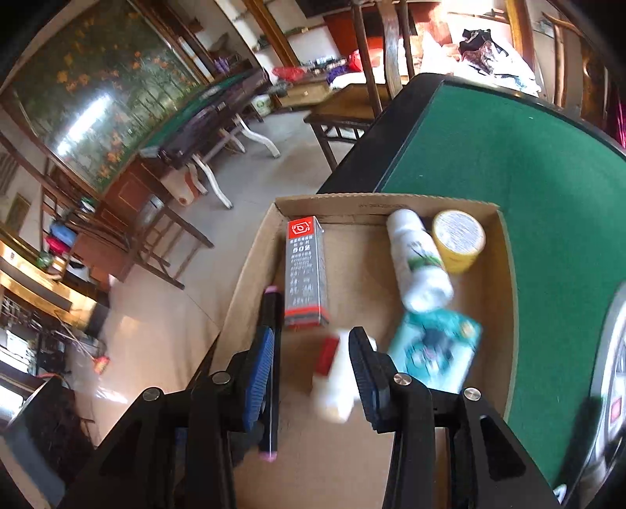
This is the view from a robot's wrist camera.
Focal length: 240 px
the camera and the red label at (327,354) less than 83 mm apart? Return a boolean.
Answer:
False
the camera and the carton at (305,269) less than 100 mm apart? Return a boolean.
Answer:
False
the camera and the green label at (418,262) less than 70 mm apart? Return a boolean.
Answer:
False
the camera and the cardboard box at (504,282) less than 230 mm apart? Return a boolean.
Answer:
True
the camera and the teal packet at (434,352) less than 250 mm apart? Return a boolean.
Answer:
True
